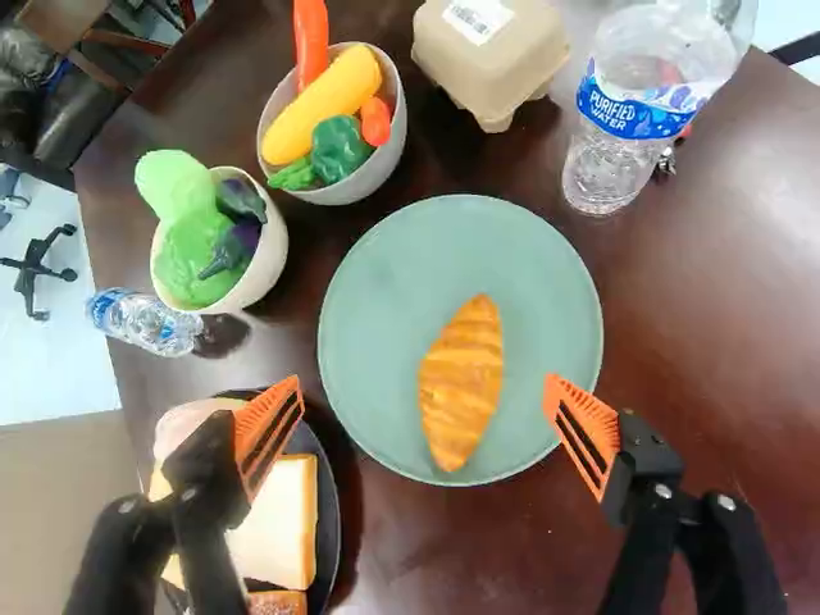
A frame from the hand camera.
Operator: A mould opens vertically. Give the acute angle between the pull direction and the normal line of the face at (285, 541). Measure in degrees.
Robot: 2
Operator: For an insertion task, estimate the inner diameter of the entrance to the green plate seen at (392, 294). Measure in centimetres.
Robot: 24
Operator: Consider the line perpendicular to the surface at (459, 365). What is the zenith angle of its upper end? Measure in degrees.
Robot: 9
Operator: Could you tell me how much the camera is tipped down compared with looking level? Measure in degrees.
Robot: 65
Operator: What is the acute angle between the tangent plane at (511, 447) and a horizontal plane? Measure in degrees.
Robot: 16
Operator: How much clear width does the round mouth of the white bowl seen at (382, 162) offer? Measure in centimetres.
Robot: 16
